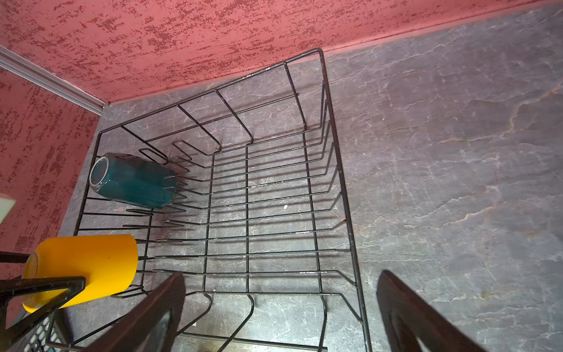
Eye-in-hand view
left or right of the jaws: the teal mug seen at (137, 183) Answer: For the teal mug seen at (137, 183), it's left.
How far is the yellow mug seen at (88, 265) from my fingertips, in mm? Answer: approx 299 mm
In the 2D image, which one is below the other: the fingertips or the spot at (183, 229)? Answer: The fingertips appear below the spot at (183, 229) in the 2D image.
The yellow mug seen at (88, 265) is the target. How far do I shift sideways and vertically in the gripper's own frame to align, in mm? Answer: Move 246 mm to the left and 126 mm down.
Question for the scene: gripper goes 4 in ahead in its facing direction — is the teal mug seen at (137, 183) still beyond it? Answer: Yes.
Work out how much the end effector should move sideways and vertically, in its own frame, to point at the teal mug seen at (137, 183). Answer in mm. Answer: Aligning the claw with the teal mug seen at (137, 183) in the tool frame takes 241 mm to the left and 77 mm down.
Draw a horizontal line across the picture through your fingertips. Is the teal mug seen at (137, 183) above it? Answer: Yes.
